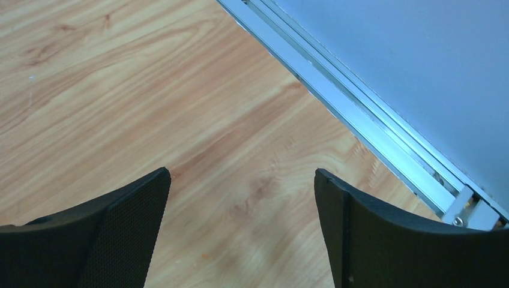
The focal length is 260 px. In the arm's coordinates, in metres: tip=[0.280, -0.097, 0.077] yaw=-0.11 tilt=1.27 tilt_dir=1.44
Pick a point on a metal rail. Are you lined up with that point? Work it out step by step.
Metal rail: pixel (361, 120)
Where the gripper would land if lowered straight down: (238, 197)
Error right in the image ≈ 0.129 m
Error up in the image ≈ 0.091 m
Image right, in the arm's axes = (cos(yaw), sin(yaw)) = (cos(-0.11), sin(-0.11)) = (0.994, -0.110)
Image up, in the arm's axes = (-sin(yaw), cos(yaw)) = (0.110, 0.994)
Move = error right × image right + error up × image up = 0.129 × (0.994, -0.110) + 0.091 × (0.110, 0.994) = (0.138, 0.076) m
Target = tip + move = (0.280, -0.097) + (0.138, 0.076) = (0.418, -0.021) m
Length of the move = √(0.138² + 0.076²) = 0.158 m
Lined up (within 0.02 m)? 0.158 ≥ 0.02, so no
